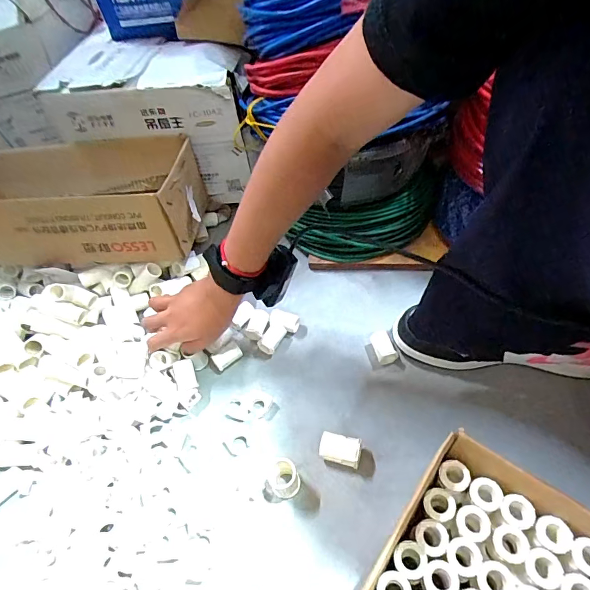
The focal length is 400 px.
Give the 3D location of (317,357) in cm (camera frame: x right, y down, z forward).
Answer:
(3.0, 8.4, 53.2)

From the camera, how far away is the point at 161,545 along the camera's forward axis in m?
0.408

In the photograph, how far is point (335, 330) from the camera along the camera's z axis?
0.554m

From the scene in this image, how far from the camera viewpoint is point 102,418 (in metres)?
0.483

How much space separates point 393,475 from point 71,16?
90.1 cm

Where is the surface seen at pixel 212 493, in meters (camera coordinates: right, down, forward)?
(-0.091, 0.220, 0.438)

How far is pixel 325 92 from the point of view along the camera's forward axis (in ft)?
0.882

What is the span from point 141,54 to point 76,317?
1.414 ft

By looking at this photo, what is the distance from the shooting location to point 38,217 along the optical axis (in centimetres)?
53.7

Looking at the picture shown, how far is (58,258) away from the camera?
591 mm

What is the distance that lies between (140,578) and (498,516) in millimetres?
341

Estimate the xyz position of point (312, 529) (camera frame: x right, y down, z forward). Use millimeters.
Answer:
(18, 242, 409)

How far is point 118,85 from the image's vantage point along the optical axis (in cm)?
55.6

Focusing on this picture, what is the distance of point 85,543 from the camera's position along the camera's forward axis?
406 millimetres

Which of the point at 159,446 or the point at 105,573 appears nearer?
the point at 105,573

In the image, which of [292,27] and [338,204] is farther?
[338,204]

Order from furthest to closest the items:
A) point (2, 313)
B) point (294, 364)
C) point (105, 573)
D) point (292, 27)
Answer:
point (2, 313), point (294, 364), point (292, 27), point (105, 573)

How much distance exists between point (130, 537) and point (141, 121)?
0.546m

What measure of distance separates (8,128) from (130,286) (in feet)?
1.621

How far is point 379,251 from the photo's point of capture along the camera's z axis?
59.7 centimetres

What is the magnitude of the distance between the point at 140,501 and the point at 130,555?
51 millimetres

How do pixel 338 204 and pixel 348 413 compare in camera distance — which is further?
pixel 338 204

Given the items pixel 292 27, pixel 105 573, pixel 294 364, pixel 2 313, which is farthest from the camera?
pixel 2 313
